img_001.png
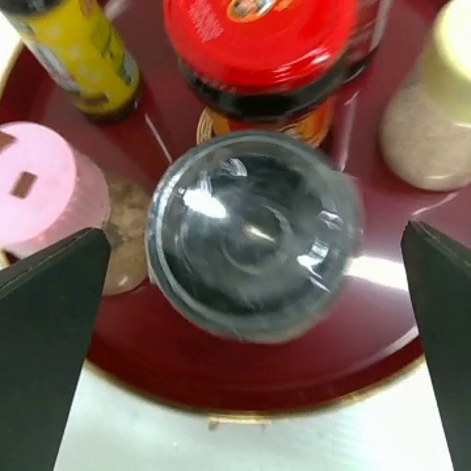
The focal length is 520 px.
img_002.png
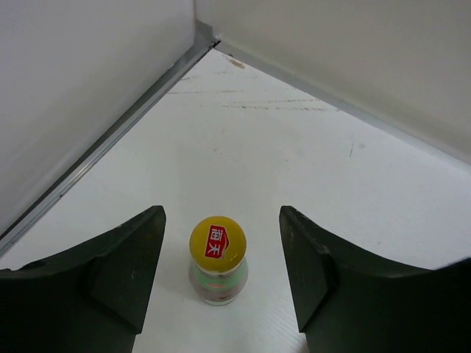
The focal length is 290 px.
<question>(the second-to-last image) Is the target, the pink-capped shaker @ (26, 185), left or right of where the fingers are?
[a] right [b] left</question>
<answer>[b]</answer>
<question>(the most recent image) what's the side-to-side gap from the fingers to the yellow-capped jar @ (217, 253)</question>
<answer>0.2cm to the left</answer>
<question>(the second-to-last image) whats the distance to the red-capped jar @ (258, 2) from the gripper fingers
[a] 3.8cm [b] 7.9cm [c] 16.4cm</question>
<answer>[b]</answer>
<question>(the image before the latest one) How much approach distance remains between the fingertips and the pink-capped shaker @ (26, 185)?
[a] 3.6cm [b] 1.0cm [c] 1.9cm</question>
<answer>[a]</answer>
